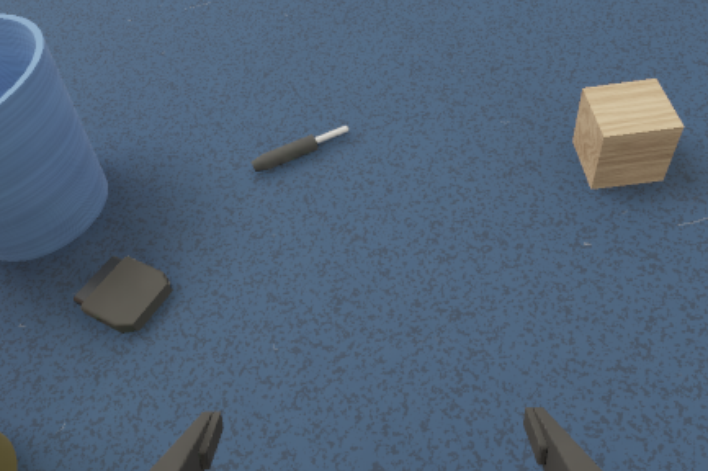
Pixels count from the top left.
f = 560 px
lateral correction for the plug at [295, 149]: left
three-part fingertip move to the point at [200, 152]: left by 0.089 m, up by 0.036 m, forward by 0.158 m
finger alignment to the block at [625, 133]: right by 0.099 m, up by 0.061 m
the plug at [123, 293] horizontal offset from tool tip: left by 0.102 m
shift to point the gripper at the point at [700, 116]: right by 0.153 m, up by 0.059 m
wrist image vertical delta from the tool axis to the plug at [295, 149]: up by 0.042 m
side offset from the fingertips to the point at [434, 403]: right by 0.021 m
